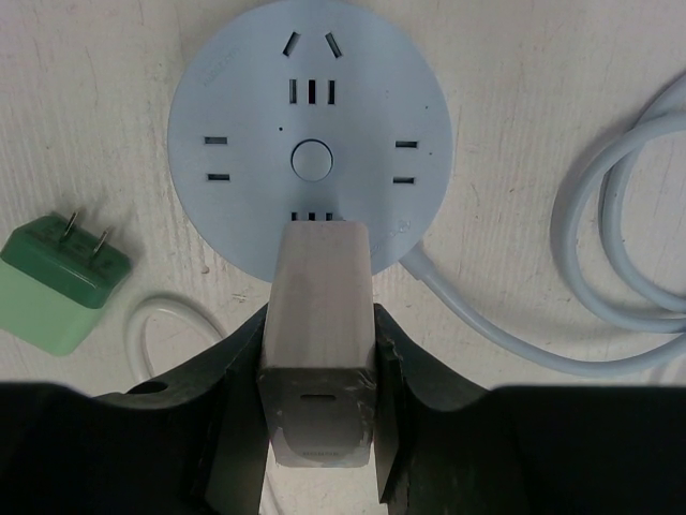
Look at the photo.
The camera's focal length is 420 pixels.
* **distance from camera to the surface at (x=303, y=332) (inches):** 4
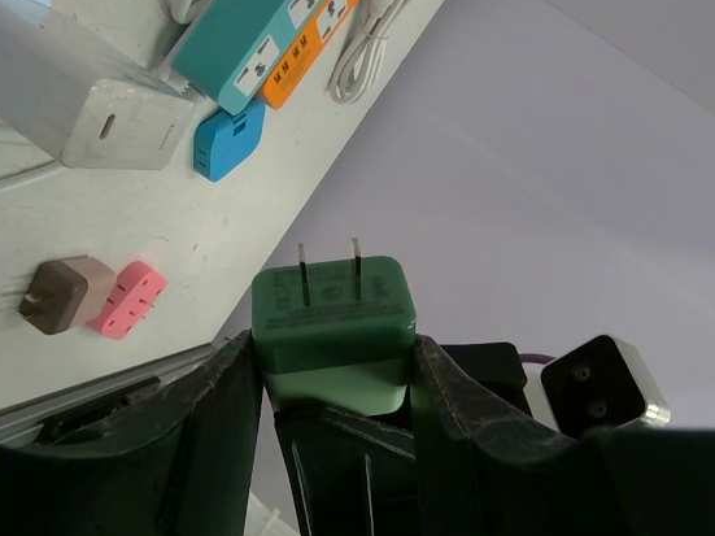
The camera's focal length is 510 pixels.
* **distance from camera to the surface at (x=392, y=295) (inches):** 5
